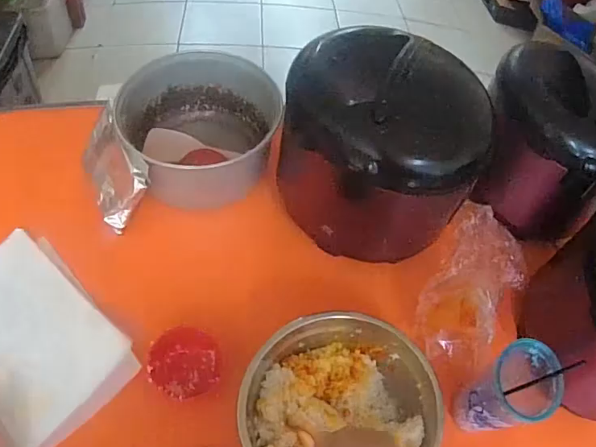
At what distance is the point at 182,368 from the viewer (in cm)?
57.9

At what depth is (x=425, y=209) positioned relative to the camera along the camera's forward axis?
2.026 feet

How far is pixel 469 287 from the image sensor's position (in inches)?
24.88

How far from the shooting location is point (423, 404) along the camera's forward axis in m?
0.559

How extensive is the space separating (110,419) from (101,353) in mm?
84

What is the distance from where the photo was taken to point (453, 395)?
63.3cm

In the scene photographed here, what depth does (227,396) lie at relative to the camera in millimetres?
570

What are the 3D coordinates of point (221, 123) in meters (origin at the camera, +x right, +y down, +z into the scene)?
(-0.125, -0.170, 0.818)

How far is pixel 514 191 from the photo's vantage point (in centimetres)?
66.2

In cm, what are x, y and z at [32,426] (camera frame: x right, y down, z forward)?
(-32.9, 25.2, 51.5)

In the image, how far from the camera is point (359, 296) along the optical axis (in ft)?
2.326

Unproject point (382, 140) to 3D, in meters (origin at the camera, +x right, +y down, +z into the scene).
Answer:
(0.094, -0.092, 0.537)

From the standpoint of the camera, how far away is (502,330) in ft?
2.229
